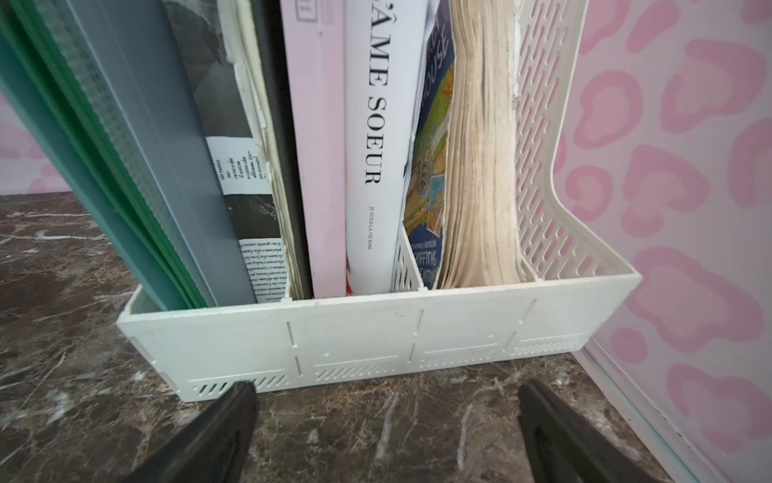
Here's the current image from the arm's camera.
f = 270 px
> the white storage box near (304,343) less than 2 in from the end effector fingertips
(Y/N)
N.
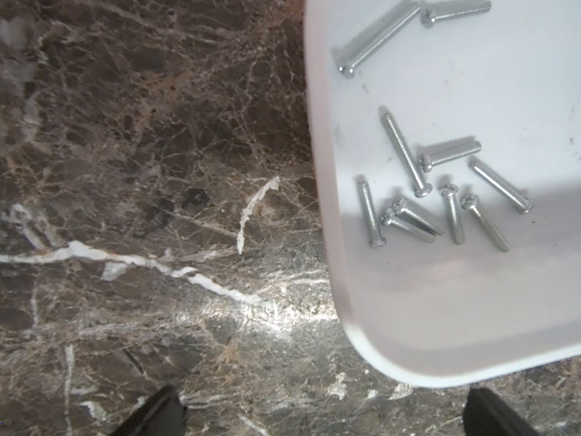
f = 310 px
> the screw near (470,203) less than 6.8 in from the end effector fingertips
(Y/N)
Y.
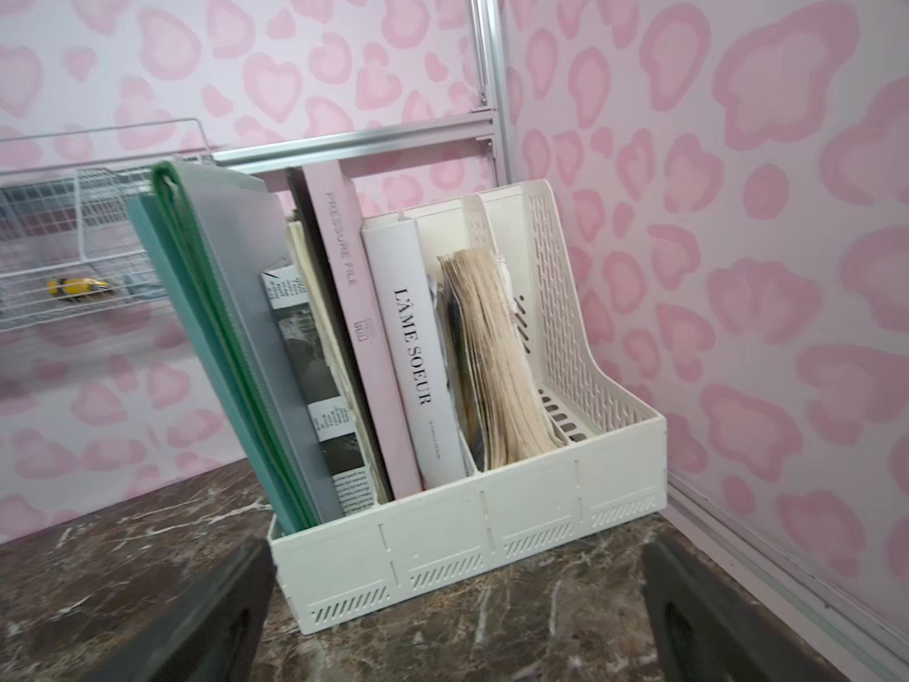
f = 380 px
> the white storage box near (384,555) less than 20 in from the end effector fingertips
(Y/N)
Y.
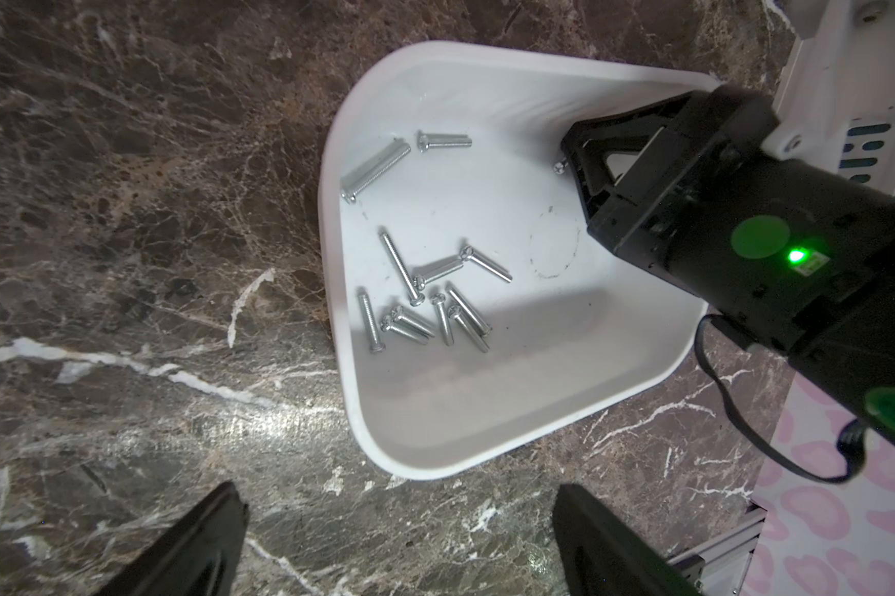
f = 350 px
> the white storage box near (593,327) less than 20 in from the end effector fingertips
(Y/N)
Y.
